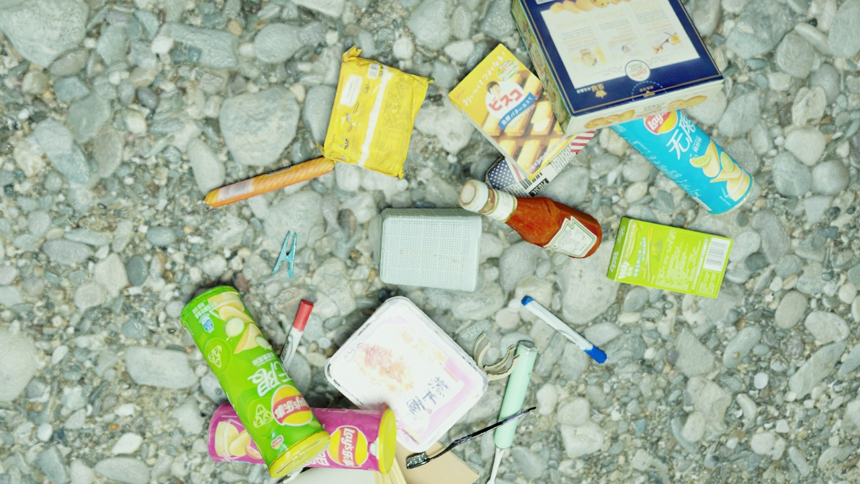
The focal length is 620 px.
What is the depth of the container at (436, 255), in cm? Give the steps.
Edges: (379, 248), (479, 248)
True size parallel to the image plane ≈ 11.9 cm
Apparent size = 479 − 379 = 100 px
Depth = focal length × true size ÷ apparent size = 620 × 11.9 ÷ 100 = 73.8 cm
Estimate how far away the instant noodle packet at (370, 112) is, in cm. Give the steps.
Edges: (360, 49), (327, 159)
True size parallel to the image plane ≈ 13.2 cm
Apparent size = √((360 − 327)² + (159 − 49)²) = 115 px
Depth = focal length × true size ÷ apparent size = 620 × 13.2 ÷ 115 = 71.2 cm
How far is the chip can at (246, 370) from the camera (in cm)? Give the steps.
Edges: (203, 292), (304, 466)
True size parallel to the image plane ≈ 22.3 cm
Apparent size = √((304 − 203)² + (466 − 292)²) = 201 px
Depth = focal length × true size ÷ apparent size = 620 × 22.3 ÷ 201 = 68.8 cm
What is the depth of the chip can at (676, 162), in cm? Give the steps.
Edges: (644, 118), (743, 202)
True size parallel to the image plane ≈ 16.2 cm
Apparent size = √((743 − 644)² + (202 − 118)²) = 130 px
Depth = focal length × true size ÷ apparent size = 620 × 16.2 ÷ 130 = 77.3 cm
